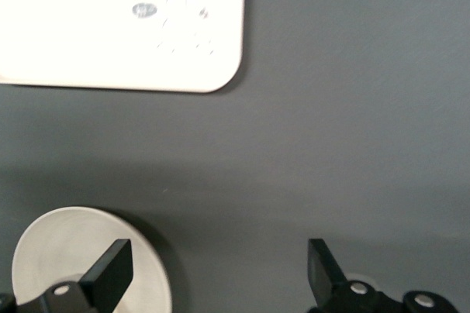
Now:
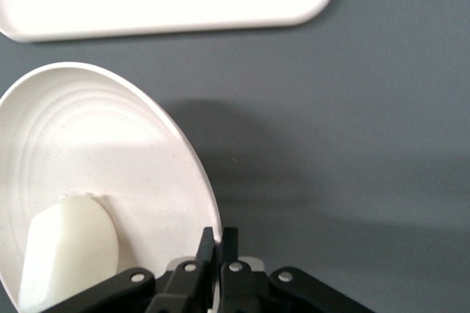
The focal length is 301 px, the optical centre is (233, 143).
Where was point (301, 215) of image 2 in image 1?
[212, 236]
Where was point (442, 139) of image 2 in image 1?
[314, 185]
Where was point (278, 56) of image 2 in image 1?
[198, 114]
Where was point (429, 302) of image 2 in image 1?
hidden
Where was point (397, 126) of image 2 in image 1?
[282, 173]
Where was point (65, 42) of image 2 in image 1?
[39, 87]
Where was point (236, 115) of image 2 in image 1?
[166, 155]
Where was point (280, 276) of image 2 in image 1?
on the gripper
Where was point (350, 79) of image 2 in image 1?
[249, 135]
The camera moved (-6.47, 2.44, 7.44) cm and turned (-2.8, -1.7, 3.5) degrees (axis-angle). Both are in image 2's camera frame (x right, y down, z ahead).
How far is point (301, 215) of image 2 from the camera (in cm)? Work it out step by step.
In image 1: (212, 236)
Lens distortion: small
With the camera's turn undone = (212, 236) rotated by (2.8, 1.7, -3.5) degrees = (226, 221)
Disparity in x = 226 - 301 = -75 px
Pixels from centre = 226 - 233 = -7 px
Depth = (focal length · move right - pixels from centre · move ahead) / disparity = (301 · (-6.47) - (-7) · 7.44) / (-75) = (-1947.47 - (-52.08)) / (-75) = -1895.39 / (-75) = 25.3 cm
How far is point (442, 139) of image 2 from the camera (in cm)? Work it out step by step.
In image 1: (314, 185)
Lens distortion: small
With the camera's turn undone = (314, 185) rotated by (2.8, 1.7, -3.5) degrees = (325, 165)
Disparity in x = 325 - 442 = -117 px
Pixels from centre = 325 - 233 = 92 px
Depth = (focal length · move right - pixels from centre · move ahead) / disparity = (301 · (-6.47) - 92 · 7.44) / (-117) = (-1947.47 - 684.48) / (-117) = -2631.95 / (-117) = 22.5 cm
